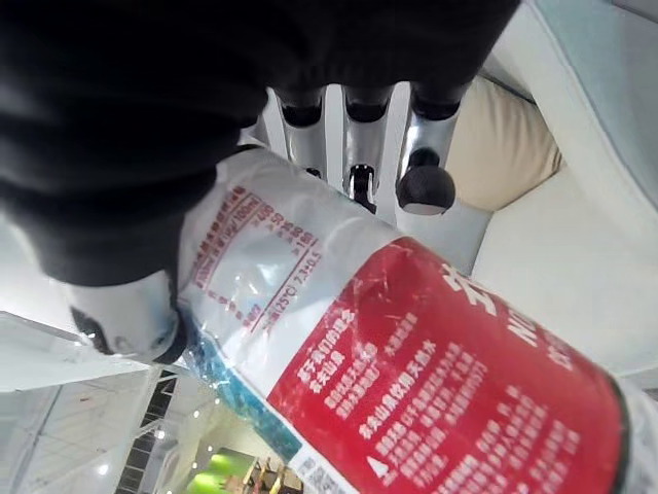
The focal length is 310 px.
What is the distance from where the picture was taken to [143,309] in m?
0.07

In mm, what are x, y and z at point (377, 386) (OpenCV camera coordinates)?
(12, 26, 61)

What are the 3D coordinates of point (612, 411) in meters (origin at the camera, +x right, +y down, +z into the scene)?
(0.060, 0.032, 0.061)

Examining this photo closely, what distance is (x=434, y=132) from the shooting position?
111 millimetres

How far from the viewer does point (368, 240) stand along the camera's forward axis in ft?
0.24

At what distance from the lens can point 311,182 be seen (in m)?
0.08

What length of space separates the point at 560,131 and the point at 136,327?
1.601 ft

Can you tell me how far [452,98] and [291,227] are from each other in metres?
0.07

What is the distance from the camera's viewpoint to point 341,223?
7.4 centimetres

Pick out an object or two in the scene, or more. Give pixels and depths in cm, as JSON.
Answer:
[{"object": "bottle", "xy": [411, 351], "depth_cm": 6.3}]

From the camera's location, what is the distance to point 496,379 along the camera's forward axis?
61mm

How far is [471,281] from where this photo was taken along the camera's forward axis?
0.08 meters

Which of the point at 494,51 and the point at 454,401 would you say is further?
the point at 494,51

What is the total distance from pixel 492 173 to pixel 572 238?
0.20 meters

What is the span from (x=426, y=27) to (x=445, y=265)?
50mm

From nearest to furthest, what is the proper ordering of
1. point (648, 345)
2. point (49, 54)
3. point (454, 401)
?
1. point (49, 54)
2. point (454, 401)
3. point (648, 345)

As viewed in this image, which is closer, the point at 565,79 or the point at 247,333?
the point at 247,333

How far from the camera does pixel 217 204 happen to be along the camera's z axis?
0.07 meters
